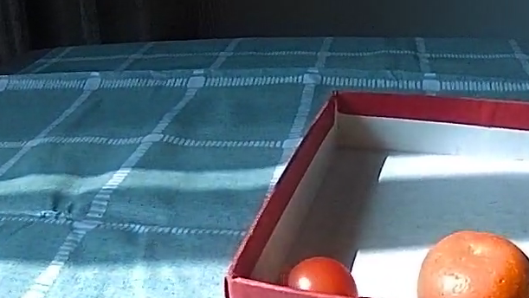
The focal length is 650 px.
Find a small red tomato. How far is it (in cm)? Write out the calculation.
Location: (319, 275)
Edge pixels: (290, 270), (353, 278)
Apparent size = sqrt((353 - 290)**2 + (278 - 270)**2) = 64 px
Real size ~ 2.3 cm
Depth = focal length * real size / apparent size = 650 * 2.3 / 64 = 23.4 cm
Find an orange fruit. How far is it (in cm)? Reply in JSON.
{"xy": [474, 272], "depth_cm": 21.9}
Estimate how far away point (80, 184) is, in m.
0.348
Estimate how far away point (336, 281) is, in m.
0.231
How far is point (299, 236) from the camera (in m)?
0.295
